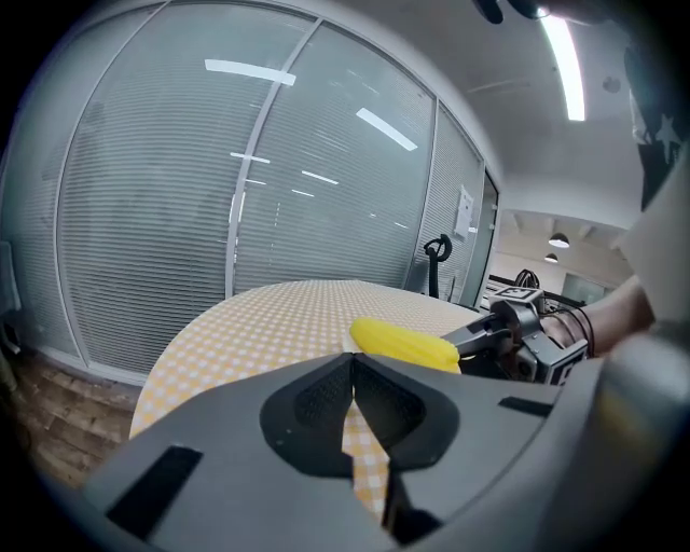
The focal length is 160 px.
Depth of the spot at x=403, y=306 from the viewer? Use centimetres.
About 54.8 centimeters from the camera.

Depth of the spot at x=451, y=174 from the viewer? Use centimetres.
About 112.2 centimeters from the camera.

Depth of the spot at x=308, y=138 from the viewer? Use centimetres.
About 59.9 centimeters from the camera.

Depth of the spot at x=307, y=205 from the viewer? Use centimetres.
About 69.1 centimeters from the camera.

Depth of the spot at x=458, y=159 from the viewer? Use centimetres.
About 113.9 centimeters from the camera.

